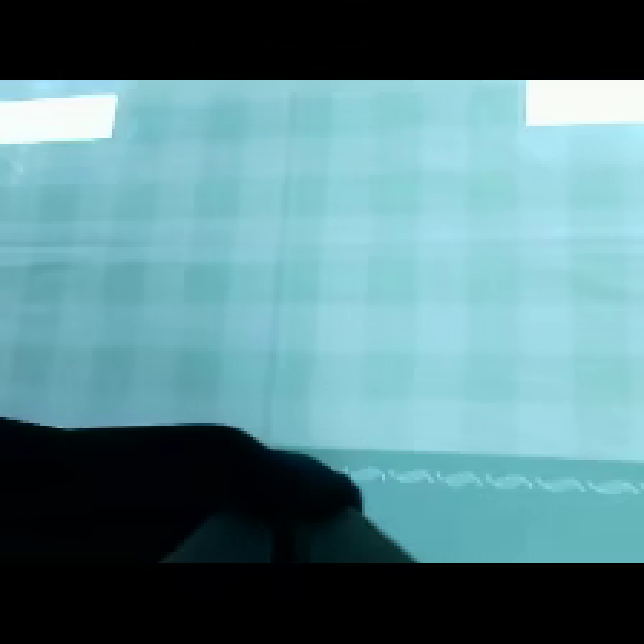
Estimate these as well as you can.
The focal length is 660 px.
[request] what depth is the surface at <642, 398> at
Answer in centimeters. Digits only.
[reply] 35.2
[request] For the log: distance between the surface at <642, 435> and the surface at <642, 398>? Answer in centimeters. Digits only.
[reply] 2.0
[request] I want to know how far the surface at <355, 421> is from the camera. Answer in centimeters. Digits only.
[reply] 37.8
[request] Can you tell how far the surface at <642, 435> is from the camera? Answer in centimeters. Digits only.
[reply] 34.8
